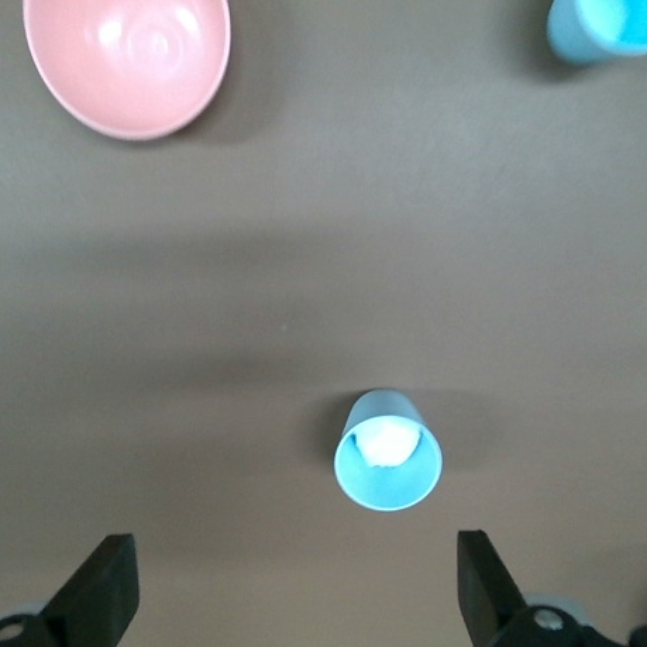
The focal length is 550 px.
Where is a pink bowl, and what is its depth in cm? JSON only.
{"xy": [136, 66], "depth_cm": 38.8}
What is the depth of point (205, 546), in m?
0.52
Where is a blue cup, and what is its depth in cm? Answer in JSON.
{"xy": [389, 461], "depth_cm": 44.5}
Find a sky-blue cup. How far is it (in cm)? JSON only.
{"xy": [589, 31], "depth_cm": 32.2}
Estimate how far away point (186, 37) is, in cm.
37.9
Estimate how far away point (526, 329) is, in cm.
44.3
